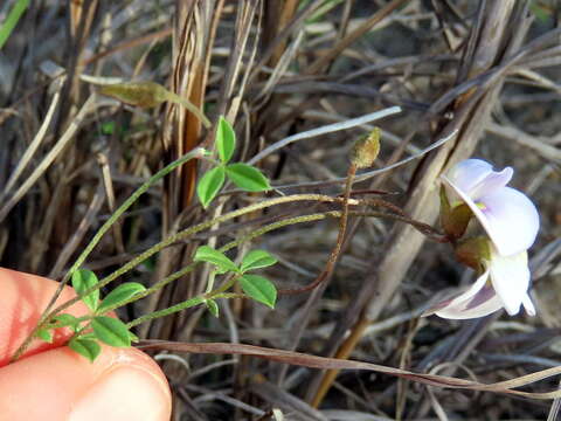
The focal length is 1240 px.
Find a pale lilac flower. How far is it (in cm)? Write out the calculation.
Location: (493, 289)
Opposite edges: (440, 316), (528, 270)
Size in pixels = sqrt((528 - 440)^2 + (316 - 270)^2) = 99 px
True size: about 1.7 cm
Distance from the camera = focal length * true size / size in pixels = 1240 * 1.7 / 99 = 21.3 cm
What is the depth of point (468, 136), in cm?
25.2
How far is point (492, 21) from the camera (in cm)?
24.4
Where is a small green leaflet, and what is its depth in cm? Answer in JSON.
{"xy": [224, 140], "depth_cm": 21.2}
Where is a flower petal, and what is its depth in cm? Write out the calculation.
Location: (505, 218)
Opposite edges: (443, 177), (534, 239)
Size in pixels = sqrt((534 - 443)^2 + (239 - 177)^2) = 110 px
True size: about 1.8 cm
Distance from the camera = focal length * true size / size in pixels = 1240 * 1.8 / 110 = 20.3 cm
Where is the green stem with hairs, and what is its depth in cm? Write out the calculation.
Location: (98, 239)
Opposite edges: (12, 360), (199, 147)
Size in pixels = sqrt((199 - 12)^2 + (360 - 147)^2) = 283 px
True size: about 4.9 cm
Distance from the camera = focal length * true size / size in pixels = 1240 * 4.9 / 283 = 21.5 cm
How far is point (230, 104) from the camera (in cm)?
25.2
